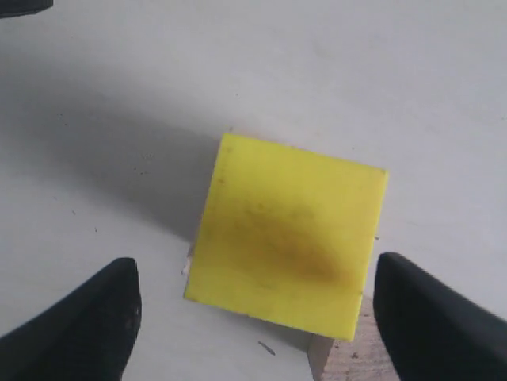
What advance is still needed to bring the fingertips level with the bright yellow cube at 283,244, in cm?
1.9

